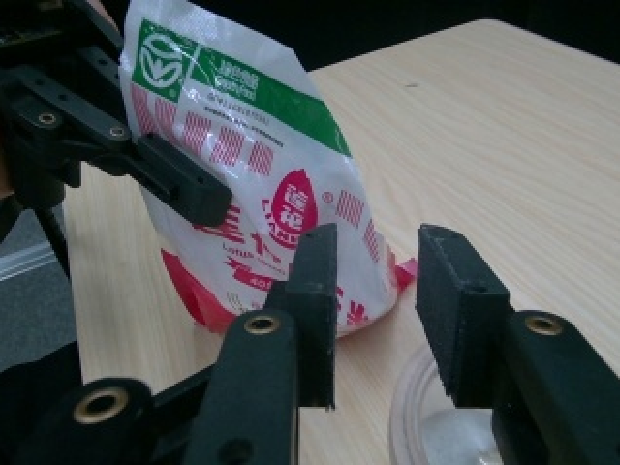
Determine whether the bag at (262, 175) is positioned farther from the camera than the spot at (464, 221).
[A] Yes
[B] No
B

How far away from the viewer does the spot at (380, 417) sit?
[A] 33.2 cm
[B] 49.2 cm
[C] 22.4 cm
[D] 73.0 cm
C

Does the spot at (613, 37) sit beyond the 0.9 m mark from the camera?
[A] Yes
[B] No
A

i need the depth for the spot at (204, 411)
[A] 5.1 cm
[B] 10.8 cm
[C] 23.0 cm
A

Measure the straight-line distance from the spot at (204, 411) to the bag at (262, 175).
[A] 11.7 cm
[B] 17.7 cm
A

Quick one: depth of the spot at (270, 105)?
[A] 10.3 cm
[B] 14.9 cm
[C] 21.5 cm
B

